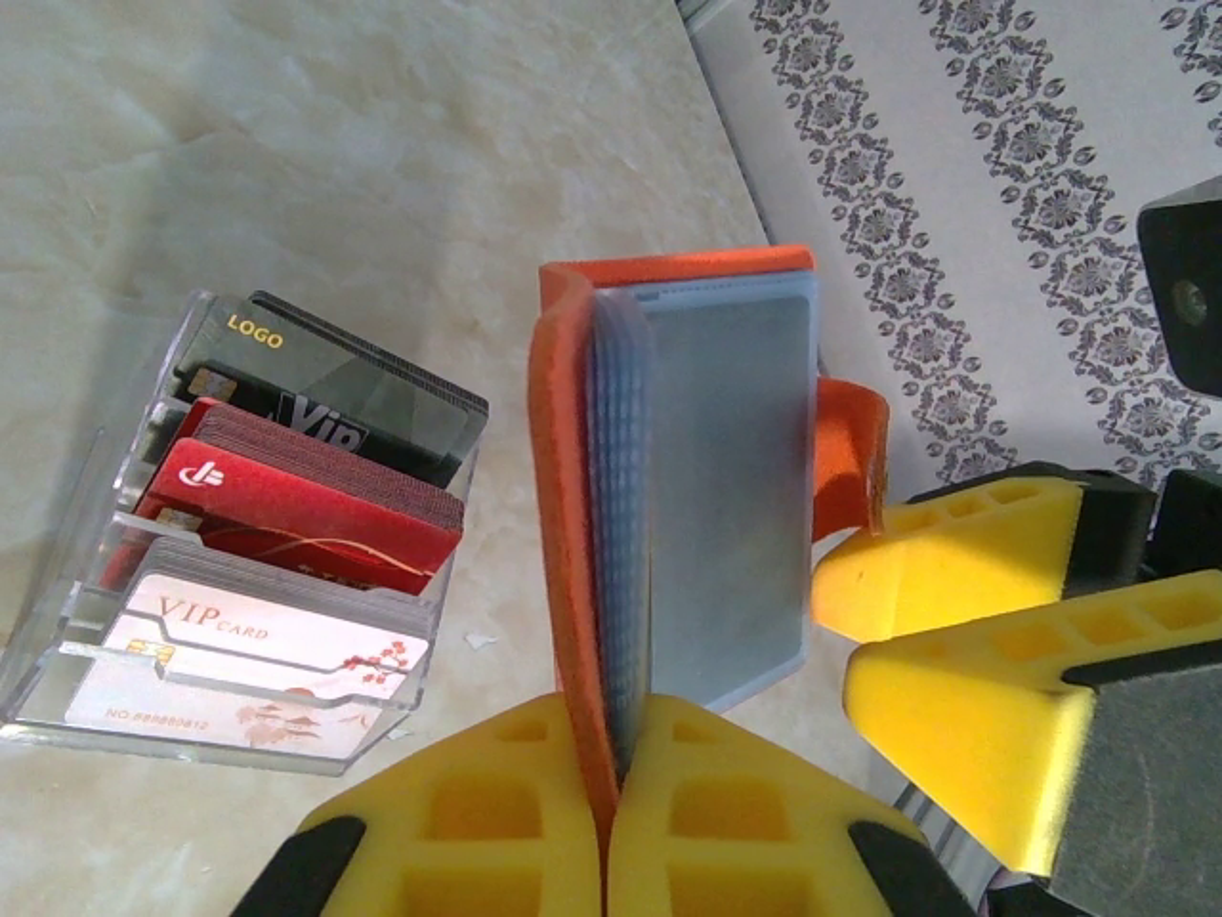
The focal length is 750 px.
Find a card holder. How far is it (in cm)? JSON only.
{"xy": [201, 654], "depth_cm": 20.8}
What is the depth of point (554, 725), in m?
0.083
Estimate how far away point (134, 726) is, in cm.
21.6
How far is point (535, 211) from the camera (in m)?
0.443
